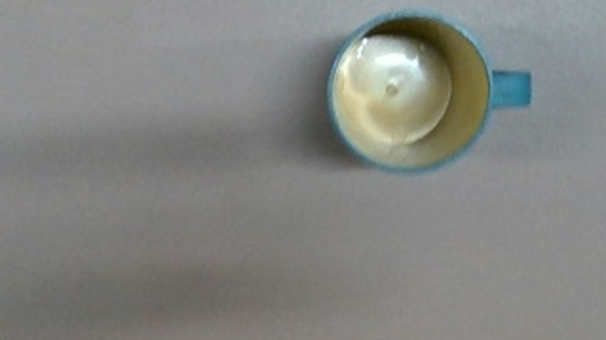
The real-world width of the cup is close to 9.6 cm.
The estimated depth of the cup from the camera is 46.2 cm.
